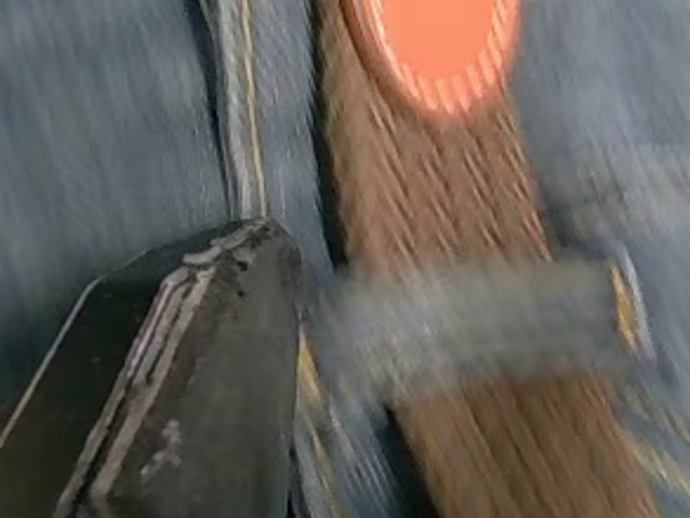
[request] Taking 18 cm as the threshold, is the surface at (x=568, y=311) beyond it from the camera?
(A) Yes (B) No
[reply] (B) No
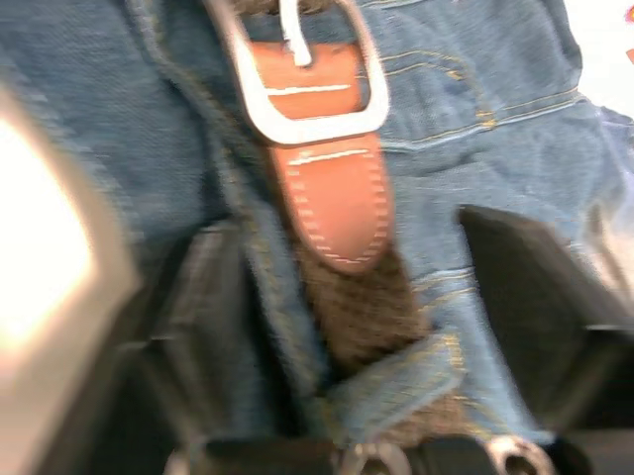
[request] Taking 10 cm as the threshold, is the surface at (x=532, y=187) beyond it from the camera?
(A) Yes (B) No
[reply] (A) Yes
